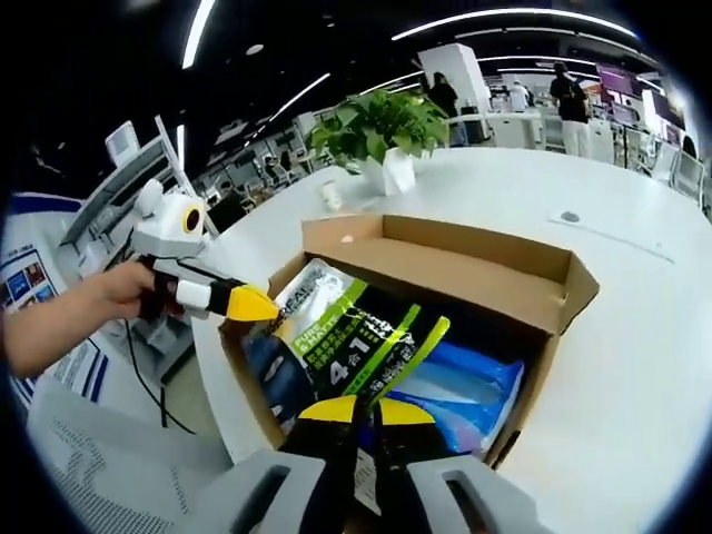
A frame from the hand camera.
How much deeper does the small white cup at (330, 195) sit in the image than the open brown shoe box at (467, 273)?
42.7 cm
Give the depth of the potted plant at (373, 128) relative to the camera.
46.0 cm
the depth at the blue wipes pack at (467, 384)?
12.4 cm
